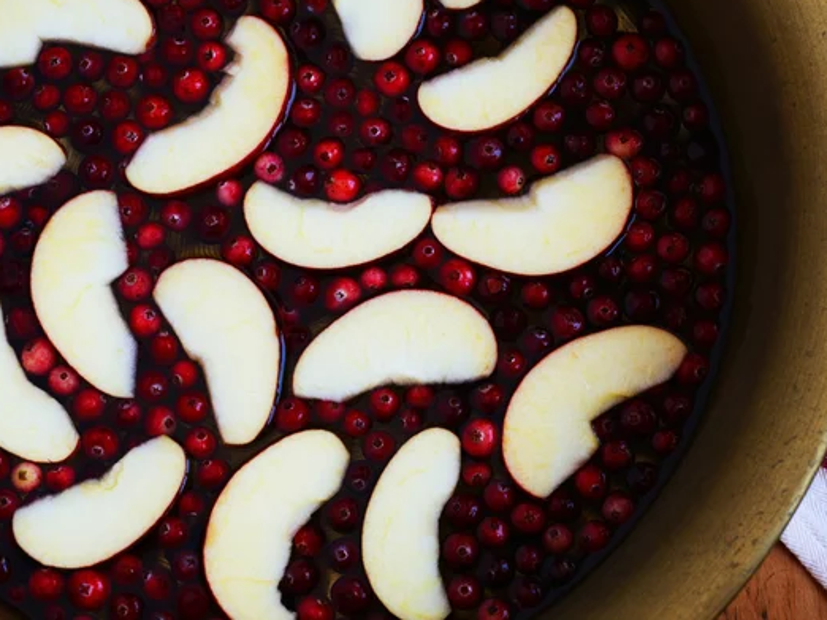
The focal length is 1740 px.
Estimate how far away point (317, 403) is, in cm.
59.4
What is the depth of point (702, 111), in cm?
60.7
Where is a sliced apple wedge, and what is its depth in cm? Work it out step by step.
Pixel: (86, 290)
Edge pixels: (73, 199), (100, 389)
Size in pixels = sqrt((100 - 73)**2 + (389 - 199)**2) = 192 px
Actual size ~ 6.6 cm
Depth = focal length * actual size / size in pixels = 1740 * 6.6 / 192 = 59.8 cm
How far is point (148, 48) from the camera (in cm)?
61.3
